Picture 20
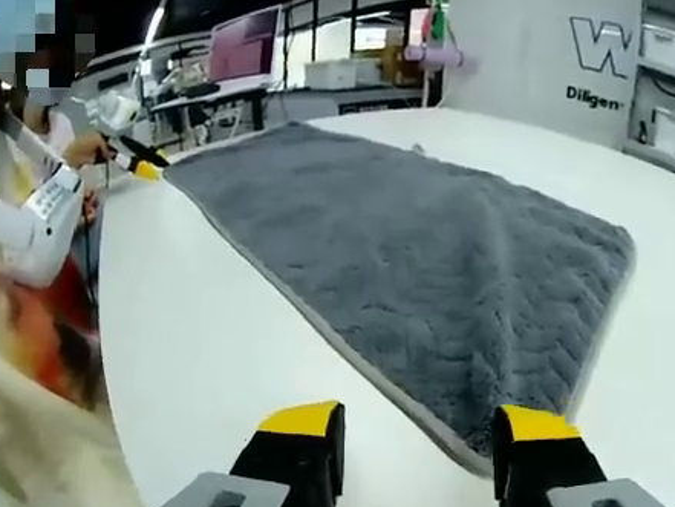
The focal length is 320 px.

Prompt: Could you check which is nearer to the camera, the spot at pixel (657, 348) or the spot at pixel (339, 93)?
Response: the spot at pixel (657, 348)

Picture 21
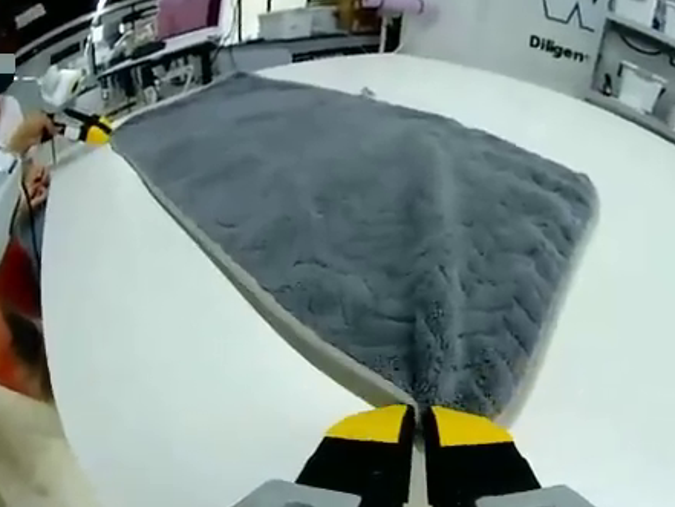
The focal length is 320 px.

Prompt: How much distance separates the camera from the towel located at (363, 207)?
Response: 0.223 m

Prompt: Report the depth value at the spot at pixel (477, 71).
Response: 0.824 m

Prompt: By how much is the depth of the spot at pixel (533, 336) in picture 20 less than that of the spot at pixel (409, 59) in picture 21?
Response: 0.766 m

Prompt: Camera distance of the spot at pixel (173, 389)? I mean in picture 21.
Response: 0.127 m

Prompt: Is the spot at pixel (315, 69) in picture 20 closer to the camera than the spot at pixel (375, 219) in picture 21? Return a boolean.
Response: false

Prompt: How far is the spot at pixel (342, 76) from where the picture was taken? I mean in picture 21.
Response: 0.639 m

